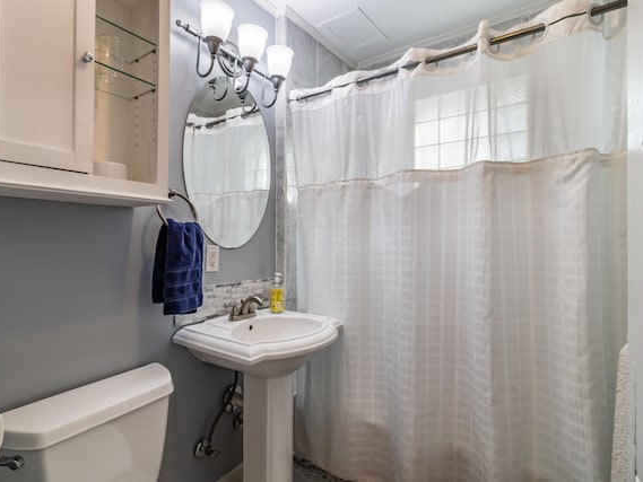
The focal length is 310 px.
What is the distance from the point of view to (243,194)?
1574 mm

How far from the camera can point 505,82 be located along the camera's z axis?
122 centimetres

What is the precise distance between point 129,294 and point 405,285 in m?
1.10

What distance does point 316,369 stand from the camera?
1.64 m

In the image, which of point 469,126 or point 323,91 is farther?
point 323,91

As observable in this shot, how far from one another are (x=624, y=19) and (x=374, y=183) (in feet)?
3.23

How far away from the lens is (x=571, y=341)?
1105 millimetres

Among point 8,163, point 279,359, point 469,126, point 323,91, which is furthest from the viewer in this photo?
point 323,91

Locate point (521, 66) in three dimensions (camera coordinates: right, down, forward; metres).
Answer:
(0.76, -0.67, 1.20)

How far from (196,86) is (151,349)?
3.70ft

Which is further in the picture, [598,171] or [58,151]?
[598,171]

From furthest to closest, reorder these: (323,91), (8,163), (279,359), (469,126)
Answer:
(323,91) > (469,126) > (279,359) > (8,163)

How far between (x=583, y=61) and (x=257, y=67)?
140cm

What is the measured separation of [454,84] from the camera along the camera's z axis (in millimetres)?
1316

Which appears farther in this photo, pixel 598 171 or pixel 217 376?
pixel 217 376

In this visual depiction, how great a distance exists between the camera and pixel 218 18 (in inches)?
47.2

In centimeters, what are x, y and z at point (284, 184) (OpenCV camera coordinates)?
(-22, -33, 179)

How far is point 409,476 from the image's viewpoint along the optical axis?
4.38ft

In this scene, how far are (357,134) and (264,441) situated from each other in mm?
1426

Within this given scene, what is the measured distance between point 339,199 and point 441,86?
2.18ft

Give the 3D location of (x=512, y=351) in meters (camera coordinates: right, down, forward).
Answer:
(0.73, 0.43, 1.21)

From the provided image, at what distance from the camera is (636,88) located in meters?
0.54

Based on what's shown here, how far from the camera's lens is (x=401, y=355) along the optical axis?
1381 mm
